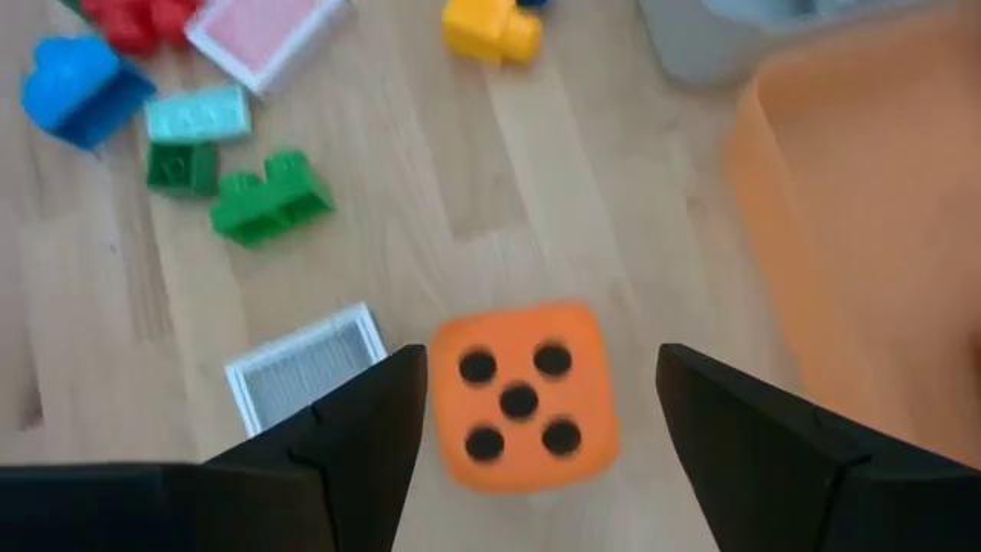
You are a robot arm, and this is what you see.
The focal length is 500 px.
In the left-right direction, how far is the orange tray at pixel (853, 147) from the fingers (cm)?
right 20.6
what's the forward distance to the orange die from the fingertips along the gripper's axis
I need it in cm. Just the number.
8.9
How much higher or lower than the tool line is the orange die, as seen by the wrist camera (cm)?
down 5.7
How far must the end effector move forward until its tips are level with the orange tray (cm)? Just the number.
20.8
